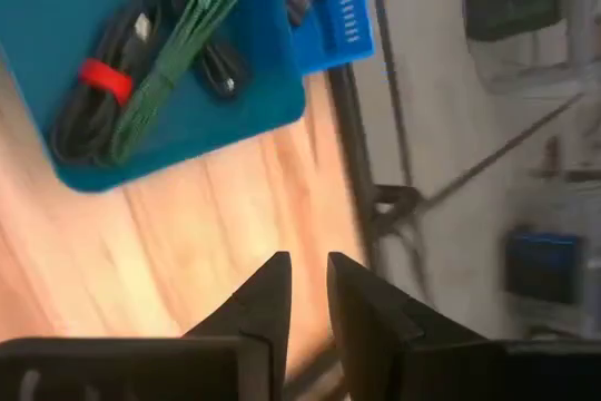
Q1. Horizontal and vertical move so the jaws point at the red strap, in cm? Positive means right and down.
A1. [-12.2, -5.1]

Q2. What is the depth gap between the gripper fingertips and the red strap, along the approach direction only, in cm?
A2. 14.9

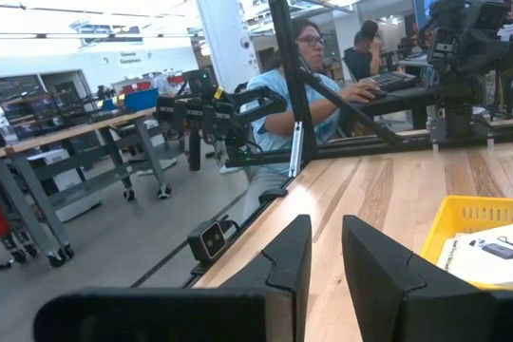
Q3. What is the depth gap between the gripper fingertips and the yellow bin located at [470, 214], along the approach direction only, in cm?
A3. 22.1

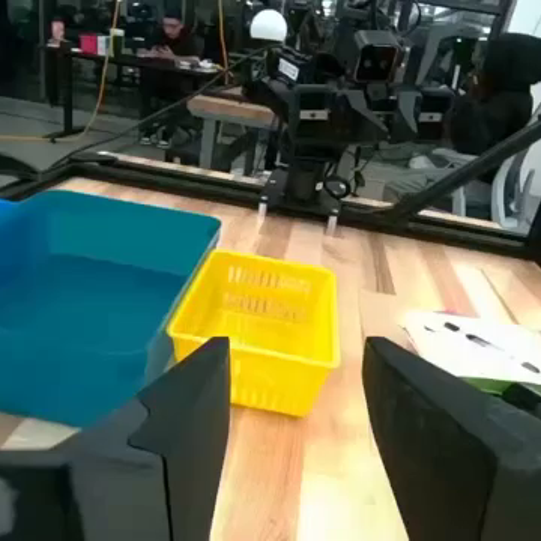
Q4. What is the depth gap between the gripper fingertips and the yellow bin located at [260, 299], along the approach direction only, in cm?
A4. 31.1

